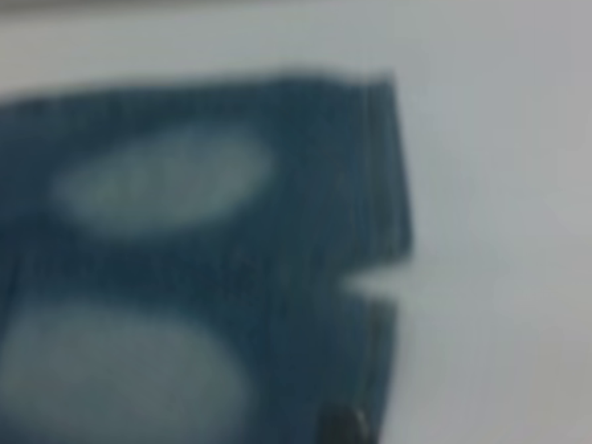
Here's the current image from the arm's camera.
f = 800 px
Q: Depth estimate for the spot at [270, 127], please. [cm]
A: Roughly 58.3 centimetres from the viewpoint.
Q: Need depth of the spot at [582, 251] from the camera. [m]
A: Estimated at 0.493 metres.
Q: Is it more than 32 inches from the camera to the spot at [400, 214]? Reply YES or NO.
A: NO
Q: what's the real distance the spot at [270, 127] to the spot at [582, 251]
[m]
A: It's about 0.225 metres.
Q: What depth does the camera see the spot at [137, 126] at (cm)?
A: 60.5 centimetres from the camera.
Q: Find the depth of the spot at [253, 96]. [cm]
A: I'd estimate 60.3 centimetres.
